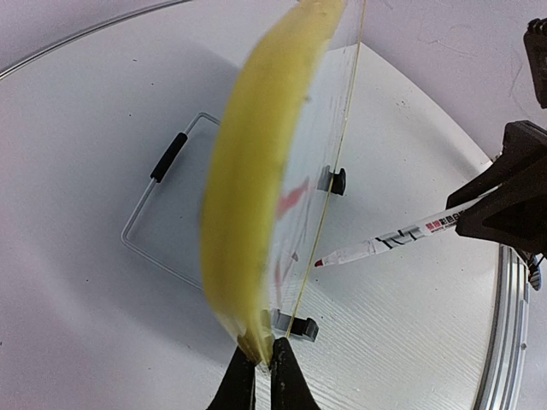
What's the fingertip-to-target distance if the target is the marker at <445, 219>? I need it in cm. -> 11.4
